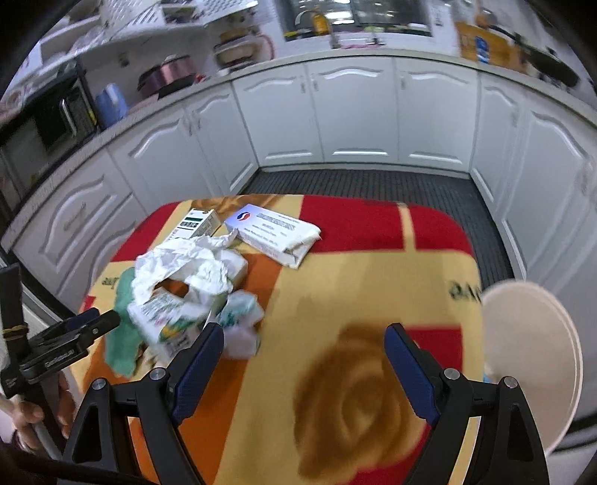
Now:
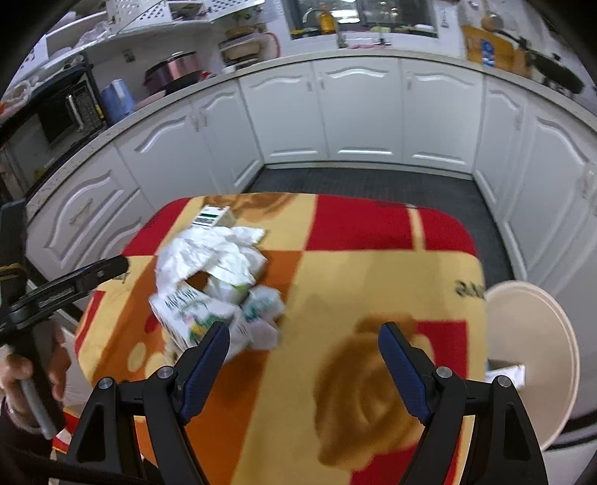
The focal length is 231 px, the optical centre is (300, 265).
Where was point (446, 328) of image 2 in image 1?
[438, 333]
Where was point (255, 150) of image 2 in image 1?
[250, 153]
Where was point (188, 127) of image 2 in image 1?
[181, 131]
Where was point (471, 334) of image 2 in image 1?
[465, 338]
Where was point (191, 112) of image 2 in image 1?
[184, 115]
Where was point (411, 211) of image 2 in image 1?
[402, 210]
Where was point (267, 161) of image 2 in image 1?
[262, 164]
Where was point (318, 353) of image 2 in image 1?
[298, 361]
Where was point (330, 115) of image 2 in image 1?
[324, 116]
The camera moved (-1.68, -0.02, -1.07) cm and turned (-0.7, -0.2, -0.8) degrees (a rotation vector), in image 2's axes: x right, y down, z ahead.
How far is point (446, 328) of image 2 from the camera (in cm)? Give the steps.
Match in image 1: (438, 333)
Lens distortion: too large to triangulate
Estimated depth ≈ 17.2 cm
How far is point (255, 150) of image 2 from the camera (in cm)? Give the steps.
Match in image 1: (250, 153)
Lens distortion: too large to triangulate
Estimated depth ≈ 136.0 cm
